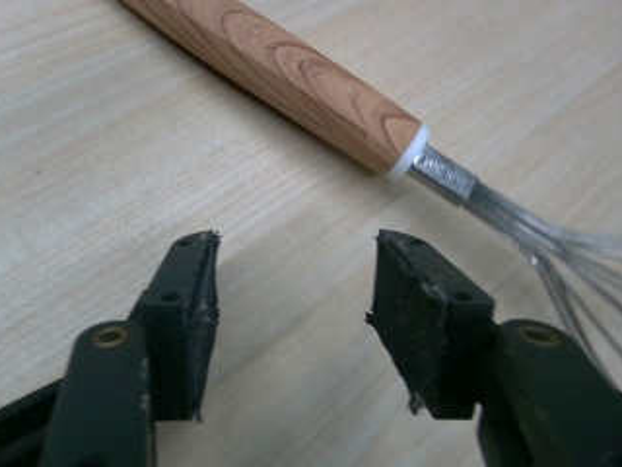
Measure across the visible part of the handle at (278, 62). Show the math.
Actual span: about 2.2 cm
Opposite edges: (256, 96), (295, 38)
Span in pixels = sqrt((295 - 256)^2 + (96 - 38)^2) = 70 px
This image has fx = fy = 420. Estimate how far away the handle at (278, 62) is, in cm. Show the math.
Distance = focal length * actual span / span in pixels = 420 * 2.2 / 70 = 13.2 cm
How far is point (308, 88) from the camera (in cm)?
13.1
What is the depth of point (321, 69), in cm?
13.2
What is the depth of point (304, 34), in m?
0.156
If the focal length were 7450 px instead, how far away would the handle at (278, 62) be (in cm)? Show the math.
Distance = focal length * actual span / span in pixels = 7450 * 2.2 / 70 = 234.1 cm
